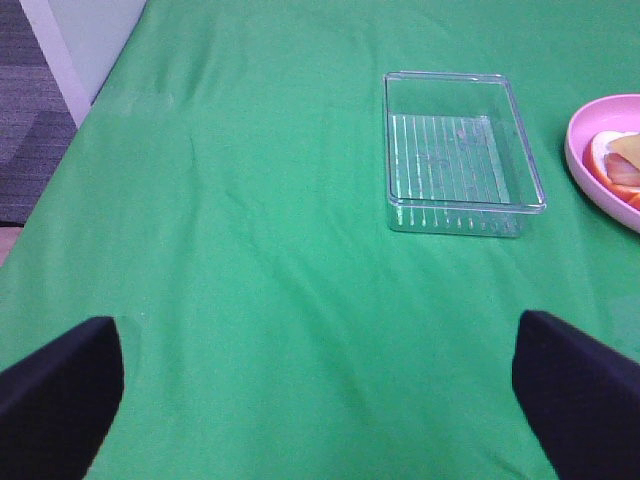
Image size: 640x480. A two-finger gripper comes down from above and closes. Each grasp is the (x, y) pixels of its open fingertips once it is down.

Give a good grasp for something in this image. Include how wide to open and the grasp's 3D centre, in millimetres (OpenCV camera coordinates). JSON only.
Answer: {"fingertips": [[494, 164], [543, 184]], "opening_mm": 49, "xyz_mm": [193, -42, 479]}

